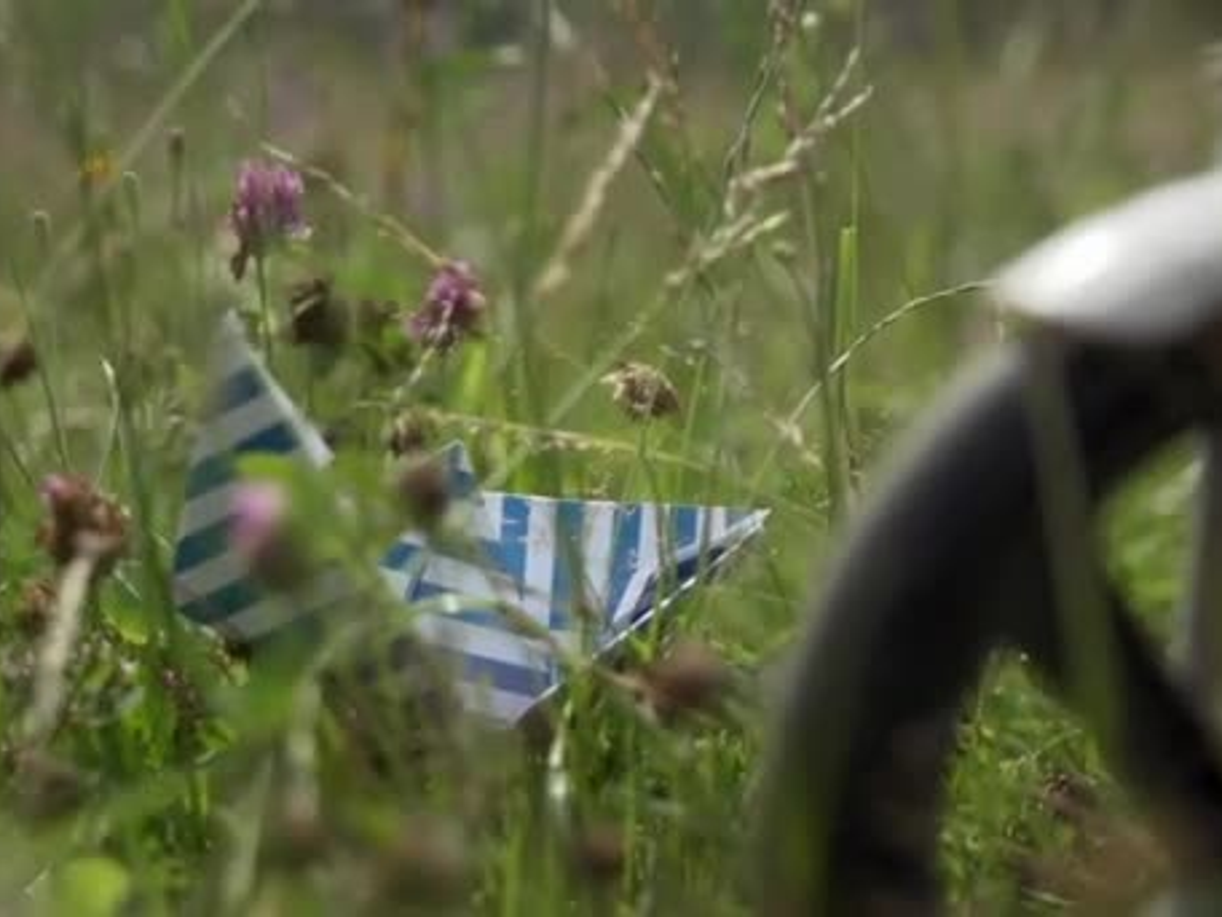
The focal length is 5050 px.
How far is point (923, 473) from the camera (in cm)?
98.6
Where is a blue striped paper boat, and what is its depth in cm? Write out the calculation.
Location: (459, 588)
Edge pixels: (191, 497), (673, 599)
Size in pixels = sqrt((673 - 191)^2 + (599 - 497)^2) = 493 px
True size: about 12.0 cm
Distance from the camera = focal length * true size / size in pixels = 5050 * 12.0 / 493 = 122.9 cm
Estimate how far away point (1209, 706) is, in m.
1.034
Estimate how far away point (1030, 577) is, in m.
1.014
